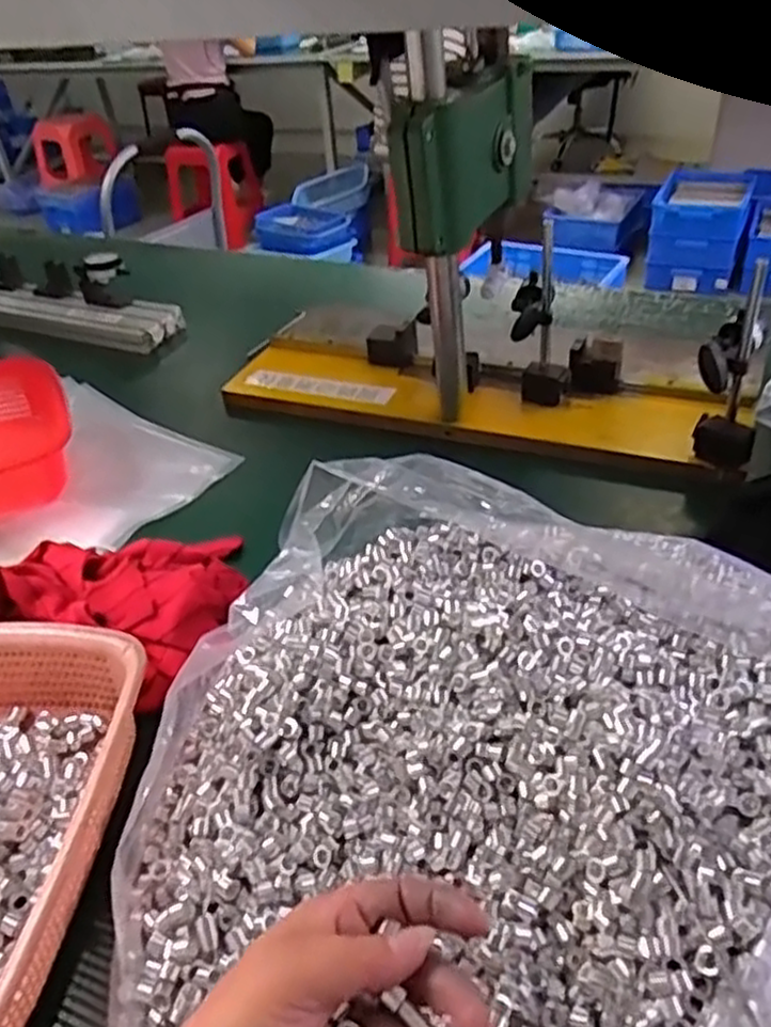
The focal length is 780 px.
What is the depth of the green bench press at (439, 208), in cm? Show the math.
Edge pixels: (439, 29), (439, 404)
True size ≈ 36.3 cm
Size in pixels = 404 - 29 = 375 px
Depth = focal length * true size / size in pixels = 780 * 36.3 / 375 = 75.5 cm
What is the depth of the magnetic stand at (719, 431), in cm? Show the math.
Edge pixels: (763, 259), (716, 467)
True size ≈ 19.4 cm
Size in pixels = sqrt((763 - 716)^2 + (467 - 259)^2) = 213 px
Depth = focal length * true size / size in pixels = 780 * 19.4 / 213 = 71.0 cm
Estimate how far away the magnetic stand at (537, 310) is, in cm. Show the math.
Edge pixels: (543, 218), (561, 401)
True size ≈ 19.6 cm
Size in pixels = sqrt((561 - 543)^2 + (401 - 218)^2) = 184 px
Depth = focal length * true size / size in pixels = 780 * 19.6 / 184 = 83.1 cm
